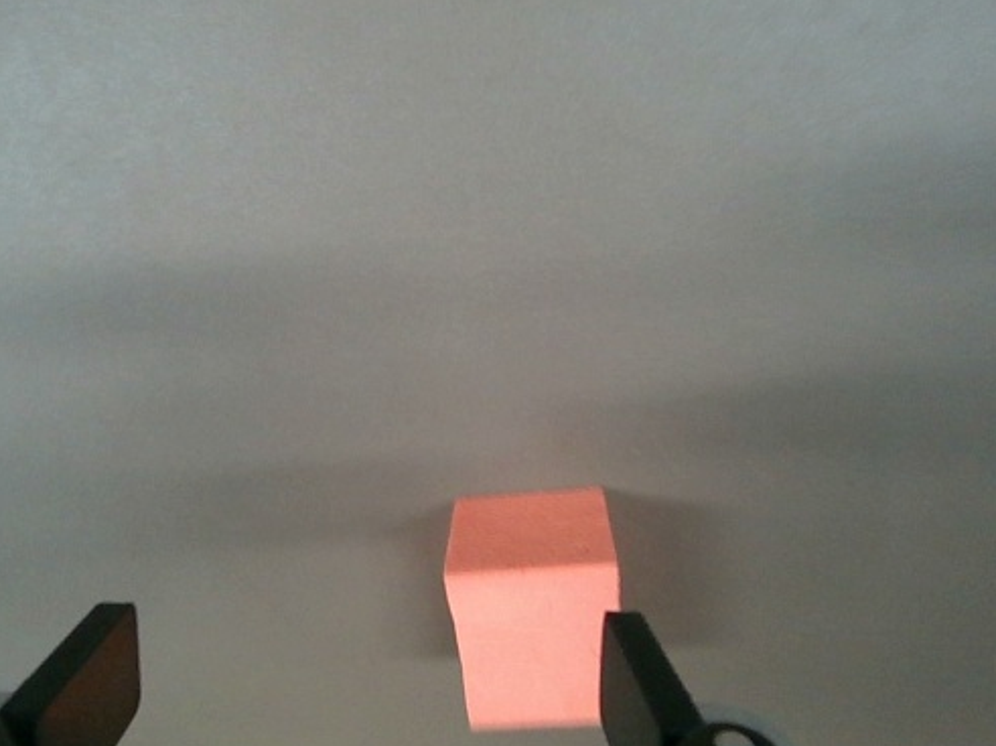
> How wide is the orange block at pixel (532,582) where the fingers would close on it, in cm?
5.5 cm
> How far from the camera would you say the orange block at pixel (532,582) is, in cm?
25.7 cm
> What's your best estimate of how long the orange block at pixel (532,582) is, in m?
0.082 m
